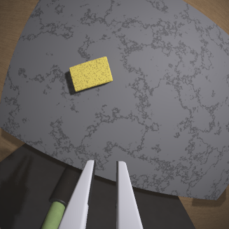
<question>Distance from the sponge at (91, 74) to the point at (65, 171)? In cm, please.</question>
<answer>52.8cm or so.</answer>
<question>Distance from the point at (104, 73) to the point at (173, 41)? In cm, please.</question>
<answer>23.2cm or so.</answer>
<question>Distance from the point at (4, 53) to the point at (126, 4)? In cm, please.</question>
<answer>138.6cm or so.</answer>
<question>Distance from the point at (32, 156) to the point at (129, 78)? In cm, please.</question>
<answer>65.3cm or so.</answer>
<question>Guess how far the sponge at (91, 74) is from the lens. In cm, please.</question>
<answer>That's 33.7cm.</answer>
<question>distance camera the point at (173, 41)
In cm, please.</question>
<answer>That's 34.8cm.</answer>
<question>I need the depth offset of the point at (32, 156) relative to the point at (129, 78), please. In cm, please.</question>
<answer>That's about 27.3cm.</answer>
<question>depth check: the point at (65, 171) vs the point at (4, 53), which is farther</question>
<answer>The point at (4, 53) is deeper.</answer>
